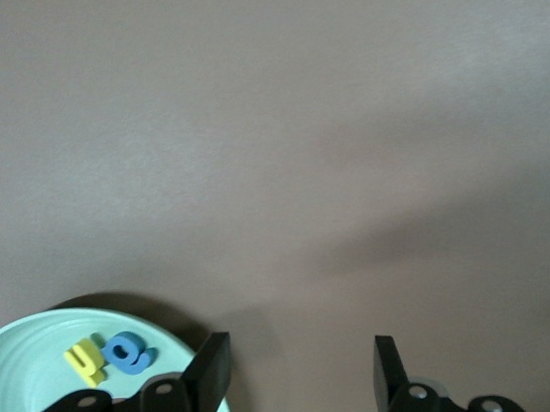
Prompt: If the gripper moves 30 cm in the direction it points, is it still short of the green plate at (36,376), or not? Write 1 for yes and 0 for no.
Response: 0

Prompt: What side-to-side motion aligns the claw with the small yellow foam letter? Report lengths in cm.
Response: 16.0 cm to the left

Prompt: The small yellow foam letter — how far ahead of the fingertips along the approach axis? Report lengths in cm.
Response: 10.4 cm

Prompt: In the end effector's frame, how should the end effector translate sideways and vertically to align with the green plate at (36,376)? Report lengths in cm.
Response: 20.5 cm to the left, then 6.7 cm down

